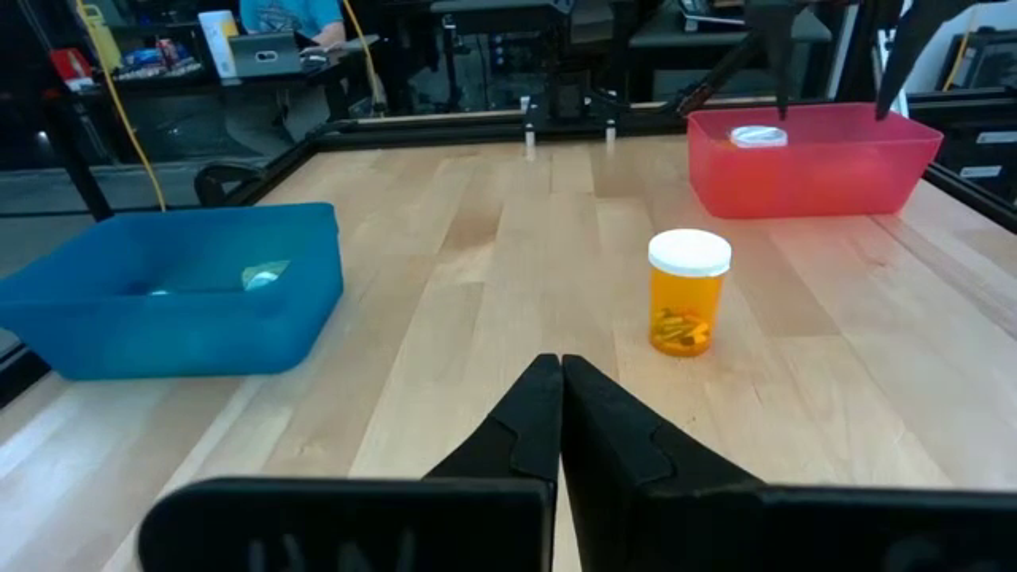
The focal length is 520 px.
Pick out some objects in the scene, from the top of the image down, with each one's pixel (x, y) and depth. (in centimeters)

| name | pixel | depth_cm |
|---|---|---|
| laptop | [264, 54] | 198.8 |
| red plastic bin | [838, 159] | 43.1 |
| white bottle cap | [690, 253] | 29.1 |
| orange pill bottle | [688, 269] | 28.0 |
| blue plastic bin | [27, 337] | 30.4 |

